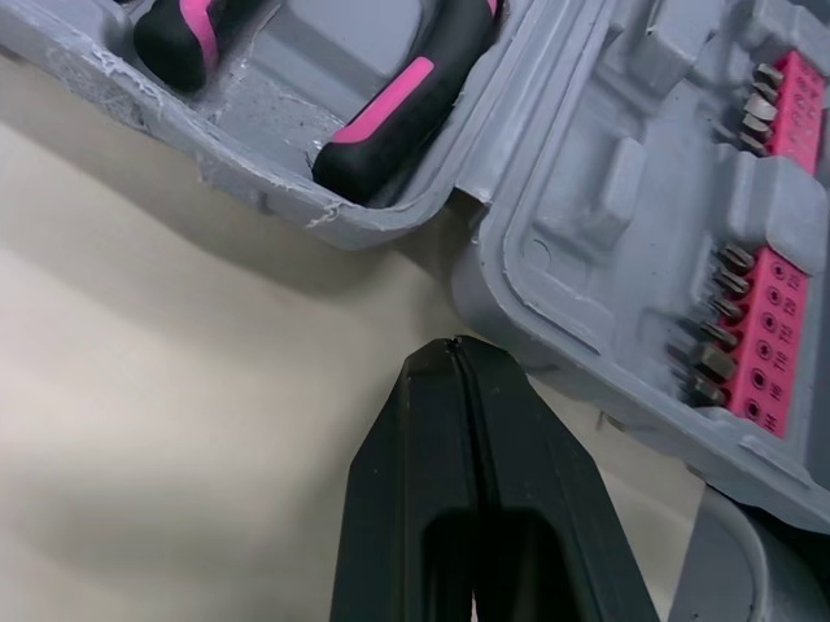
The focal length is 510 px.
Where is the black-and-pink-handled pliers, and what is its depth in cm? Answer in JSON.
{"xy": [413, 104], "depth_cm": 9.2}
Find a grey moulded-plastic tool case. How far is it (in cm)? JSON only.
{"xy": [584, 136], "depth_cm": 11.6}
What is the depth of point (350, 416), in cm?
9.3
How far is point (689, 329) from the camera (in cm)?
11.5
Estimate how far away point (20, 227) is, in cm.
8.2
